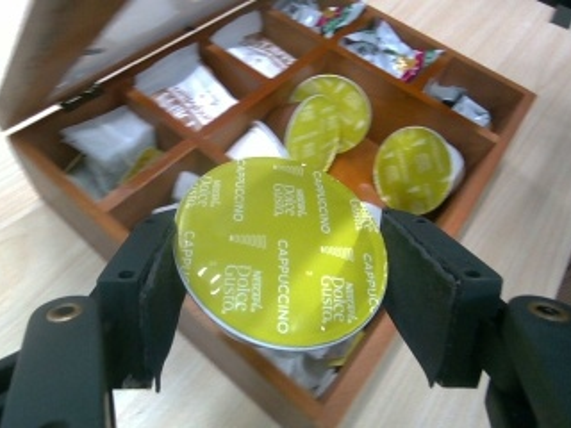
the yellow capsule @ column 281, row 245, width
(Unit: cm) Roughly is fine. about 5 centimeters
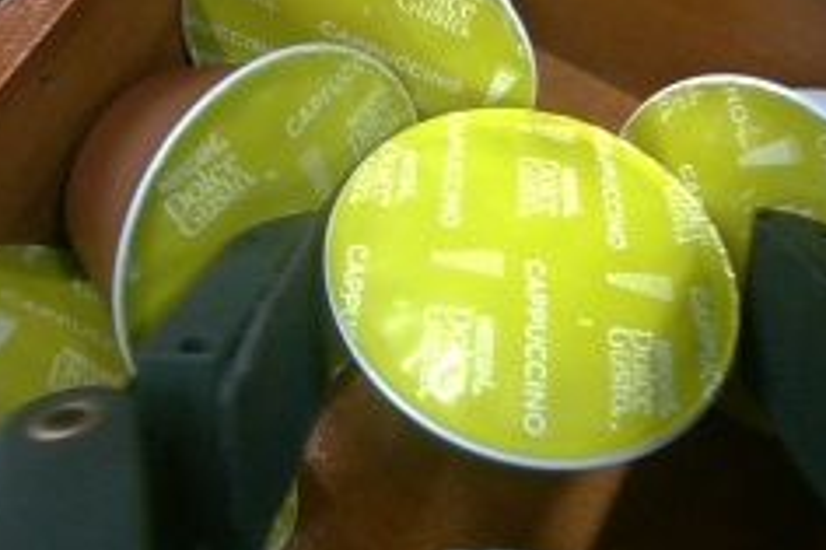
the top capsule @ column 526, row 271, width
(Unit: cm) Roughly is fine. about 5 centimeters
